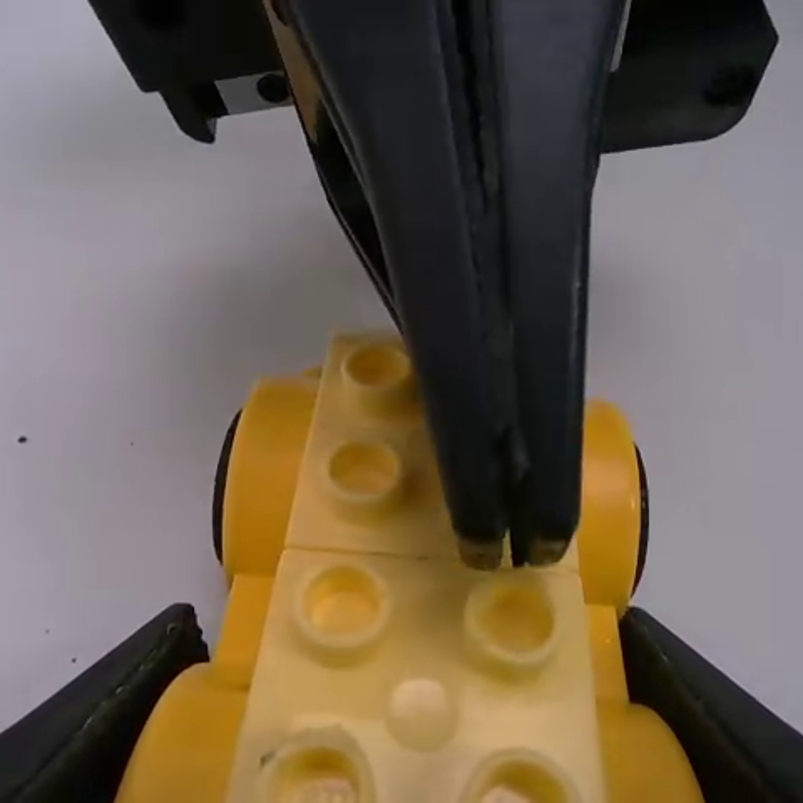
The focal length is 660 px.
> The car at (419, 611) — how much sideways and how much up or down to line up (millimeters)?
I'd say 2 millimeters right and 26 millimeters up.
